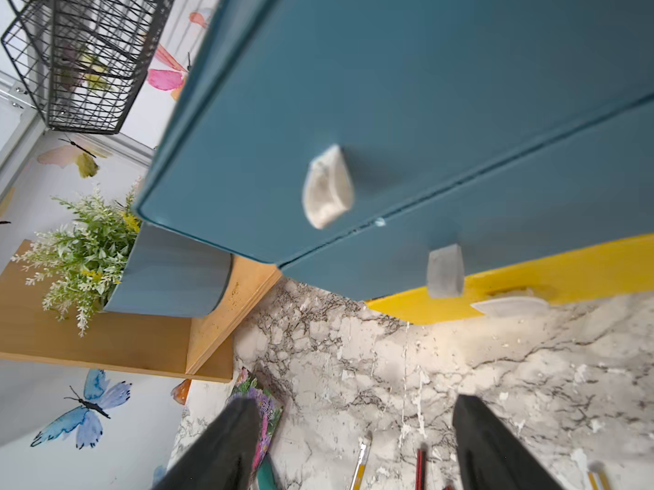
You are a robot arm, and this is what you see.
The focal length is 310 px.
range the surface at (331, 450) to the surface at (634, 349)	25.3 centimetres
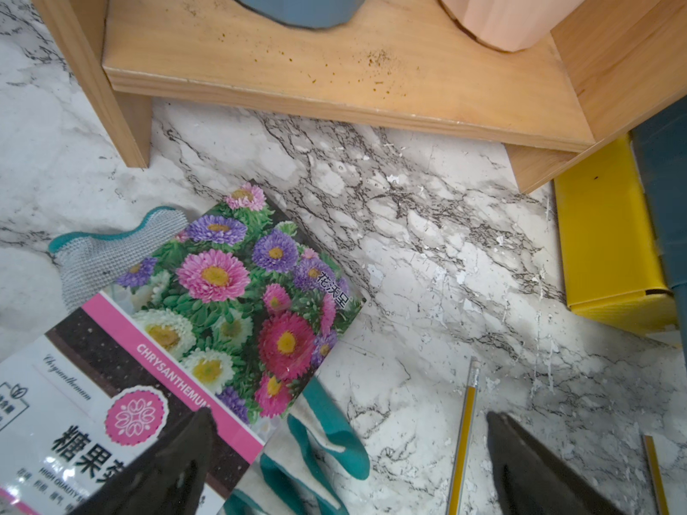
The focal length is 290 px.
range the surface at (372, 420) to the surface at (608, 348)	25.6 centimetres
